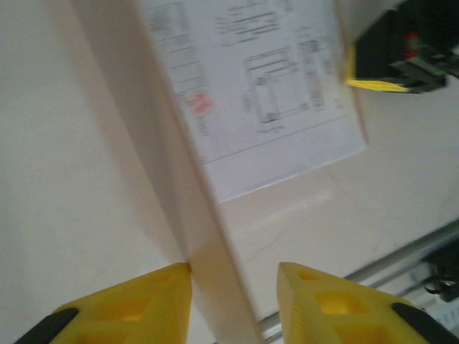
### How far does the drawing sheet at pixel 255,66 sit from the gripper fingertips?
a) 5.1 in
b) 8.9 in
b) 8.9 in

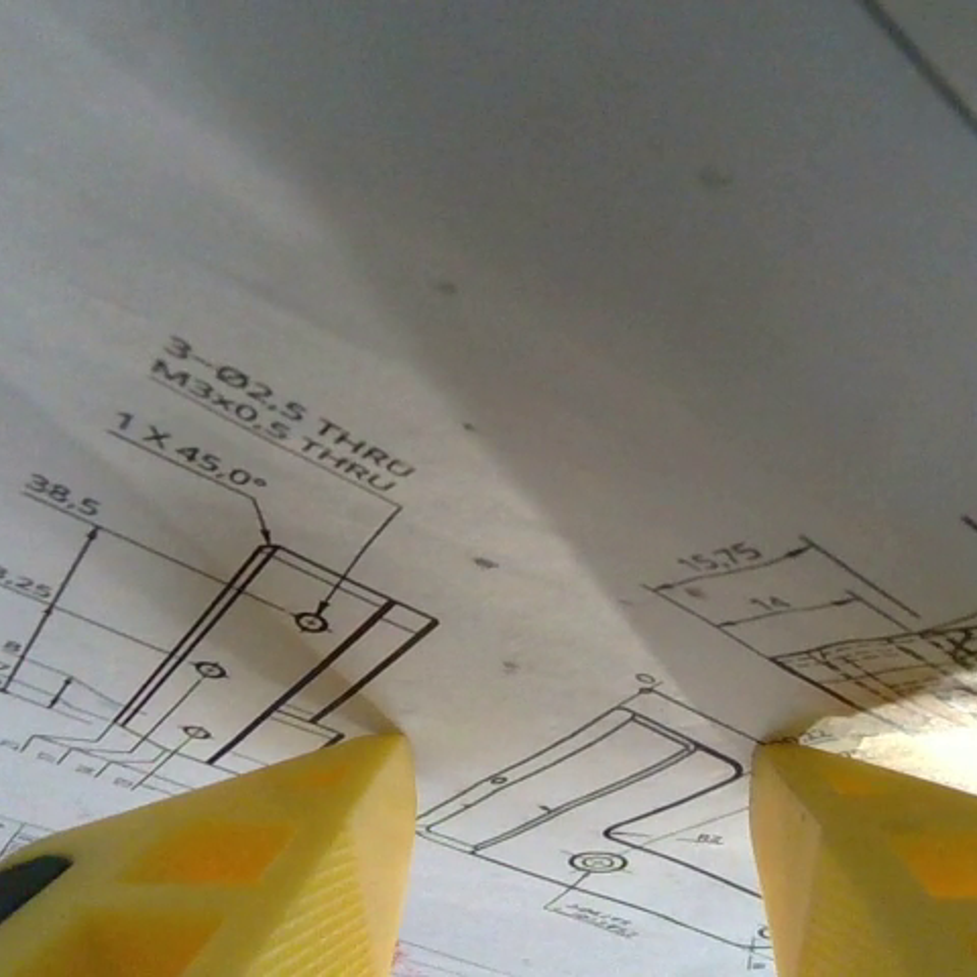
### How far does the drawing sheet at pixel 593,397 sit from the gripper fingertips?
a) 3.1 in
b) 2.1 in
b) 2.1 in

